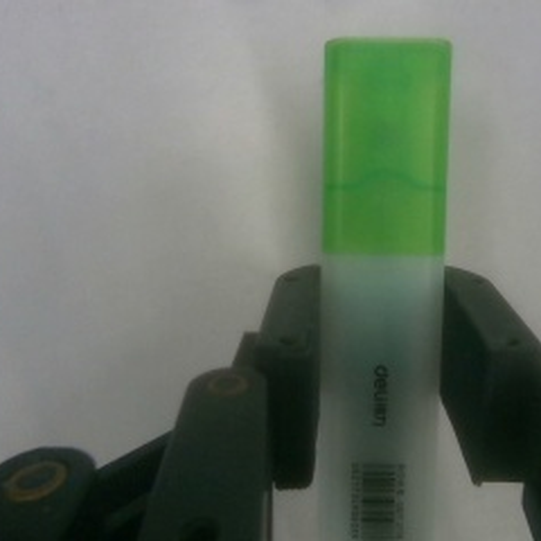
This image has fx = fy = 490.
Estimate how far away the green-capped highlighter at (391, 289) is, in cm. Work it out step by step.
Real span ~ 1.9 cm
Endpoints: (323, 288), (443, 290)
Span in pixels = sqrt((443 - 323)**2 + (290 - 288)**2) = 120 px
Depth = focal length * real span / span in pixels = 490 * 1.9 / 120 = 7.8 cm
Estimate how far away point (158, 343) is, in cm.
12.4
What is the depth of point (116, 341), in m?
0.12
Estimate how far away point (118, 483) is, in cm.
6.1
